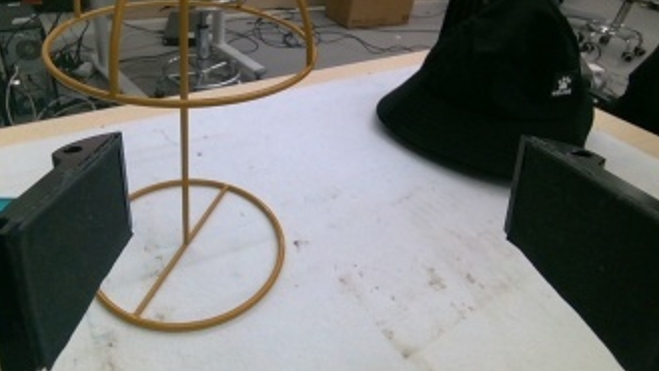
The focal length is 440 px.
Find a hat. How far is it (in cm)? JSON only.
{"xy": [493, 91], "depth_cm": 46.7}
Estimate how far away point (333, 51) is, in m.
2.508
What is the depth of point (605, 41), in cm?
287.7
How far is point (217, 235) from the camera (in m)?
0.375
